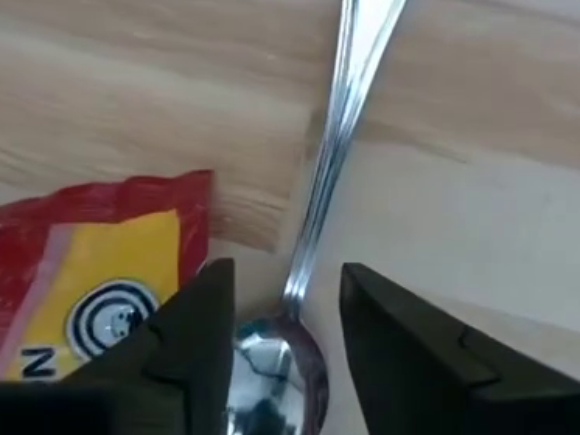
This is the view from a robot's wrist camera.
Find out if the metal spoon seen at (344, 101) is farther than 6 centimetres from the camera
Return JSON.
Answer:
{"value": true}
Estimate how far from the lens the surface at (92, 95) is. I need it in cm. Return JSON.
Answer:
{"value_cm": 13.6}
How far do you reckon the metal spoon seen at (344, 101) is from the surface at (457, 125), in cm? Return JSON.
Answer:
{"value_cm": 3.0}
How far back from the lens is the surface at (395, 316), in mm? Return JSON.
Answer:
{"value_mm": 79}
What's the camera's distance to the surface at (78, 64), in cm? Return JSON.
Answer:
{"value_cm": 13.3}
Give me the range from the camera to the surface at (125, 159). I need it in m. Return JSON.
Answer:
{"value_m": 0.141}
